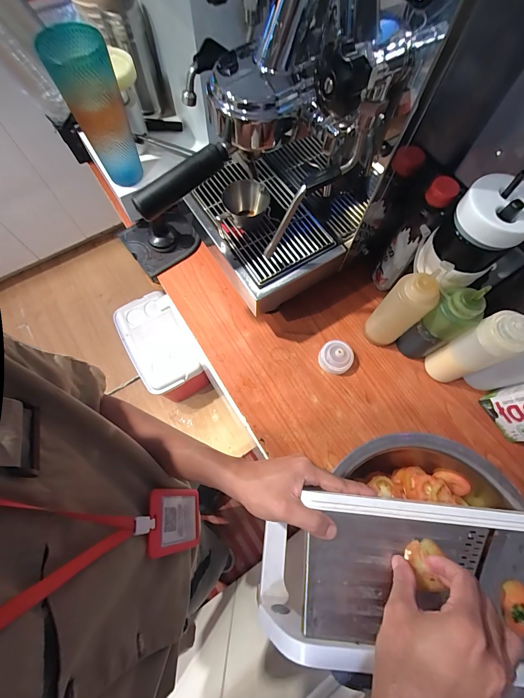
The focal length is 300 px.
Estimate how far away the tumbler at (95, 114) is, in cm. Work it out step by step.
Edges: (48, 27), (140, 182)
True size ≈ 26.9 cm
Apparent size = √((140 − 48)² + (182 − 27)²) = 180 px
Depth = focal length × true size / apparent size = 300 × 26.9 / 180 = 44.8 cm
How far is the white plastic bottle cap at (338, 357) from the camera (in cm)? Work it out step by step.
Edges: (317, 357), (354, 357)
True size ≈ 6.2 cm
Apparent size = 354 − 317 = 37 px
Depth = focal length × true size / apparent size = 300 × 6.2 / 37 = 50.3 cm
